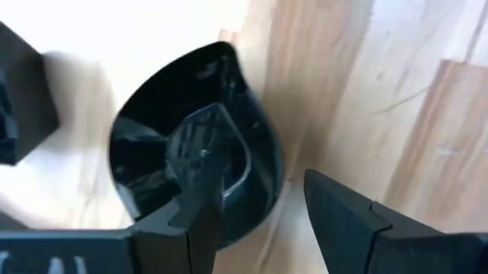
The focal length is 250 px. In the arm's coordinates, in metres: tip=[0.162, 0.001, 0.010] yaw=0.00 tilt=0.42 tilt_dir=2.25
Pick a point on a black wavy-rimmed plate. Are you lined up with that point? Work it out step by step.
Black wavy-rimmed plate: pixel (194, 140)
Where the gripper would land: (268, 182)
Offset right in the picture: about -0.035 m
Offset up in the picture: about 0.019 m
Picture right, in the arm's axes = (cos(yaw), sin(yaw)) = (cos(0.00), sin(0.00)) = (1.000, 0.000)
Picture up, in the arm's axes = (-sin(yaw), cos(yaw)) = (0.000, 1.000)
Move = offset right * picture right + offset up * picture up = -0.035 * (1.000, 0.000) + 0.019 * (0.000, 1.000) = (-0.035, 0.019) m
Target = tip + move = (0.162, 0.001) + (-0.035, 0.019) = (0.127, 0.020) m
Distance to move = sqrt((-0.035)^2 + 0.019^2) = 0.040 m
Lined up (within 0.02 m)? 0.040 >= 0.02, so no
